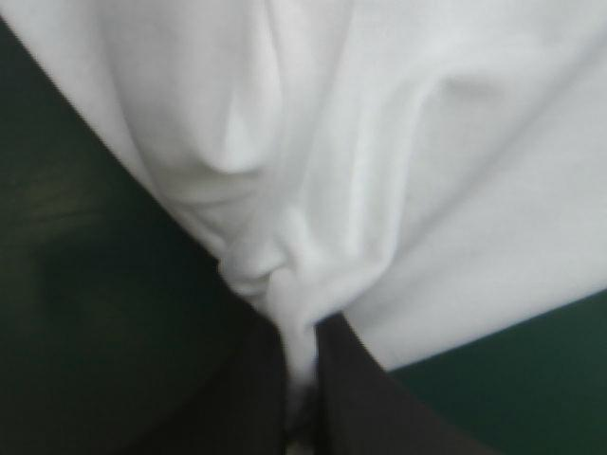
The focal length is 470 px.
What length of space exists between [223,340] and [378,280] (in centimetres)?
4.2

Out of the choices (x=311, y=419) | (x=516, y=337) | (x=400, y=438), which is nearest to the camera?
(x=400, y=438)

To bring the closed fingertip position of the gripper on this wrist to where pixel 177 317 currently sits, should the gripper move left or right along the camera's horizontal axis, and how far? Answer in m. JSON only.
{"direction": "left", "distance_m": 0.031}

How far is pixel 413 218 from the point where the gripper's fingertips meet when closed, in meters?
0.039

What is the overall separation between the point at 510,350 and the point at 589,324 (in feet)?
0.077

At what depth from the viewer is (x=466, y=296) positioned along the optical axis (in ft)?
0.404

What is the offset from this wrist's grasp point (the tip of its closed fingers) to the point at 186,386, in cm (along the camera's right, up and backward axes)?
(-3.0, -1.5, 0.0)

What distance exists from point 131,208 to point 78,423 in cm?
5.7

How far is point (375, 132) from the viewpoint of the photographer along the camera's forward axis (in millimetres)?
119

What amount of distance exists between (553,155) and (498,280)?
3.6 cm

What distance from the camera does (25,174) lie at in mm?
101

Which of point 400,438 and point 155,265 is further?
point 155,265

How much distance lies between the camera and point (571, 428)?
14.1 cm

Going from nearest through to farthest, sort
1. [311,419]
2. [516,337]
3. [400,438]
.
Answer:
1. [400,438]
2. [311,419]
3. [516,337]

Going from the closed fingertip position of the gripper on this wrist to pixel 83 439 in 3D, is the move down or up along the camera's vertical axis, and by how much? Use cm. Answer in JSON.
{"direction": "down", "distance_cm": 2.8}

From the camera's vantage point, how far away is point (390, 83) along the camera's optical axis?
0.392 feet

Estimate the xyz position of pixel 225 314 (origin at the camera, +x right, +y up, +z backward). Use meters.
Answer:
(-0.018, -0.027, -0.116)

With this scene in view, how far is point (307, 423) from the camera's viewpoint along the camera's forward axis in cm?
10.0

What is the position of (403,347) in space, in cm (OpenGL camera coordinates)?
(2.7, -3.7, -12.3)

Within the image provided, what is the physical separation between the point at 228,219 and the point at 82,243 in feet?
0.107

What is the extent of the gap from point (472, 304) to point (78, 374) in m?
0.101

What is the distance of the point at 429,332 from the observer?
0.123 meters

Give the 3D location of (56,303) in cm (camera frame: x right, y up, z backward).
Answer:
(-5.6, -2.3, -11.0)

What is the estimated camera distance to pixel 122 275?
0.110 m

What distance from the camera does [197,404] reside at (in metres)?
0.071

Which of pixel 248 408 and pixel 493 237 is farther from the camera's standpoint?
pixel 493 237
